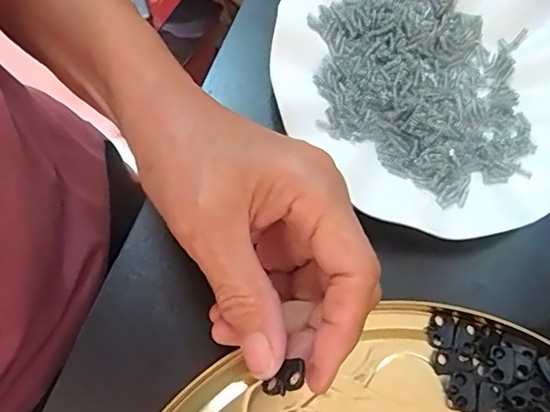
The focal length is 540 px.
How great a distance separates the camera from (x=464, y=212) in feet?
0.91

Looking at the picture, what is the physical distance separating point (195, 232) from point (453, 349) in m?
0.15

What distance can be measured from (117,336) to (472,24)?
0.32m

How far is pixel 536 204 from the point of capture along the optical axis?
0.903 ft

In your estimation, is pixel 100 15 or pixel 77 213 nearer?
pixel 100 15

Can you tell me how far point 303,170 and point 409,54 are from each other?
5.62 inches

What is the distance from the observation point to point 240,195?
0.20 meters

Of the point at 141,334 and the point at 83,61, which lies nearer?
the point at 83,61

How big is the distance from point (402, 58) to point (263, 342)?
184mm

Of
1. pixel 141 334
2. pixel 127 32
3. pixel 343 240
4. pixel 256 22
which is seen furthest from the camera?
pixel 141 334

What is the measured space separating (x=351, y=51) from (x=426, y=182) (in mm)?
87

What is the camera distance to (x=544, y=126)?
0.30 m

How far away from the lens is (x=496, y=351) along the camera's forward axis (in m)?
0.26

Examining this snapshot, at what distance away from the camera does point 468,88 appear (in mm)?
313

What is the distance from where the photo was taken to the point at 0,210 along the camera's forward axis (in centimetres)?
27.8

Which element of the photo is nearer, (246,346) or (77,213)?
(246,346)

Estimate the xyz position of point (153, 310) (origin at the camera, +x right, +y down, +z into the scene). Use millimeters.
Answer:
(-88, 75, 390)

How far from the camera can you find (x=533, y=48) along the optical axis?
31.9cm

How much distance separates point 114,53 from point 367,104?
0.14 meters

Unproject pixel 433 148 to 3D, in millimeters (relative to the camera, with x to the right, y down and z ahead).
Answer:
(85, -31, 286)

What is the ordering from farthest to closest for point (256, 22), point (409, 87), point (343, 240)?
1. point (256, 22)
2. point (409, 87)
3. point (343, 240)

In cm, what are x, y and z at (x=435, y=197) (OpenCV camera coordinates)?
(8.4, -0.5, 28.0)

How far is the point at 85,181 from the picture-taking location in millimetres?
396
